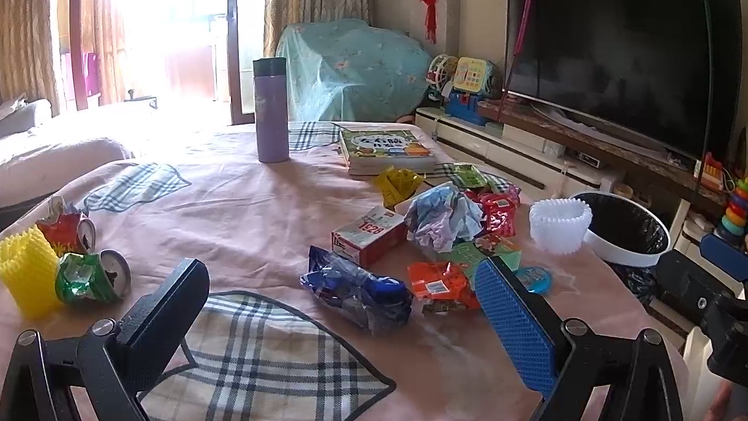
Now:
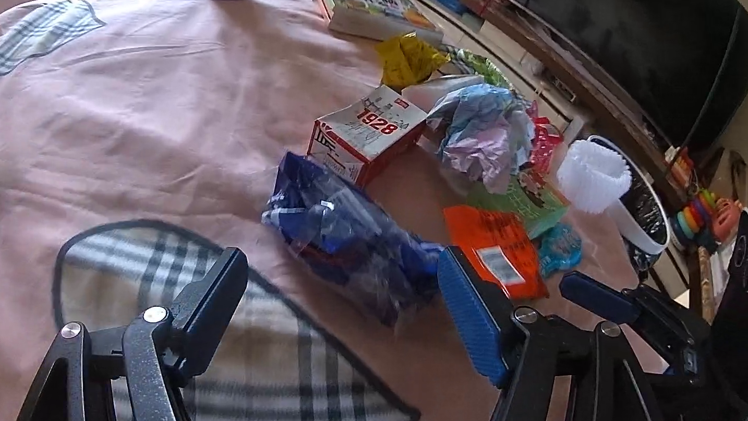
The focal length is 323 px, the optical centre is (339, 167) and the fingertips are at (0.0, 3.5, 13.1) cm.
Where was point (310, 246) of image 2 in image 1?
[323, 290]
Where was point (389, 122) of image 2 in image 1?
[379, 227]
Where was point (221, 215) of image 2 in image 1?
[280, 287]
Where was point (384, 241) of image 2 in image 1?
[357, 279]
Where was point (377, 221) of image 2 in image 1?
[353, 270]
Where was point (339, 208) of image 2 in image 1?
[334, 267]
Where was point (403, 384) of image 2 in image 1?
[383, 365]
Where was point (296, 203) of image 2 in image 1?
[315, 269]
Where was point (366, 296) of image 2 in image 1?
[352, 309]
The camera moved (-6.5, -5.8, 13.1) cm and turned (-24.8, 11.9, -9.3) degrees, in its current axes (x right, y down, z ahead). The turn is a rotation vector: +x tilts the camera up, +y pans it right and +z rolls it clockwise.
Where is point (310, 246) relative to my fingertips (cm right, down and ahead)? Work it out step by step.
Match in image 1: (323, 290)
Lens distortion: too large to triangulate
Depth ≈ 14.3 cm
Right of the camera = (x − centre x) × depth / focal length = (310 − 339) × 14.3 / 323 = -1.3 cm
Down from the camera = (y − centre y) × depth / focal length = (246 − 167) × 14.3 / 323 = 3.5 cm
From the fingertips = (right, down, depth) − fingertips = (-1.3, 3.5, 14.3) − (0.0, 3.5, 13.1) = (-1.3, 0.0, 1.2) cm
Would the fingertips close on that exact spot? maybe
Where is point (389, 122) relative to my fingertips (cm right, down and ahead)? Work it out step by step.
Match in image 1: (379, 227)
Lens distortion: small
With the camera's turn undone = (379, 227) rotated by (24.8, -11.9, 9.3) degrees = (312, 85)
Shift in x = 312 − 389 = -77 px
Pixels from centre = 312 − 339 = -27 px
Depth = (focal length × move right − pixels from centre × move ahead) / shift = (323 × (-6.5) − (-27) × 13.1) / (-77) = (-2099.5 − (-353.7)) / (-77) = -1745.8 / (-77) = 22.7 cm
Right of the camera = (x − centre x) × depth / focal length = (389 − 339) × 22.7 / 323 = 3.5 cm
Down from the camera = (y − centre y) × depth / focal length = (122 − 167) × 22.7 / 323 = -3.2 cm
From the fingertips = (right, down, depth) − fingertips = (3.5, -3.2, 22.7) − (0.0, 3.5, 13.1) = (3.5, -6.7, 9.6) cm
Would the fingertips close on that exact spot? no
